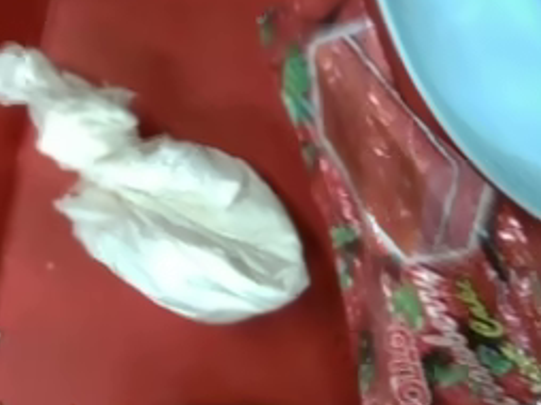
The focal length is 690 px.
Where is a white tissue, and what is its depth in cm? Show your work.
Location: (158, 207)
Edges: (89, 254), (162, 136)
Size in pixels = sqrt((162 - 89)^2 + (254 - 136)^2) = 139 px
Actual size: about 3.1 cm
Distance from the camera = focal length * actual size / size in pixels = 690 * 3.1 / 139 = 15.4 cm
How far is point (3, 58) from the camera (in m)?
0.147
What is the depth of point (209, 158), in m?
0.153
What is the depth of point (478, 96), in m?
0.168
